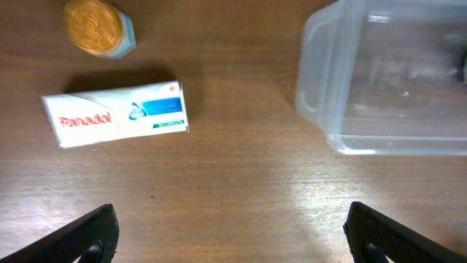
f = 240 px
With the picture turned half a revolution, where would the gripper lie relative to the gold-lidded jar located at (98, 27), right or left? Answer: left
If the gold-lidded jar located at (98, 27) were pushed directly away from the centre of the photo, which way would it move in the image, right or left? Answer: left
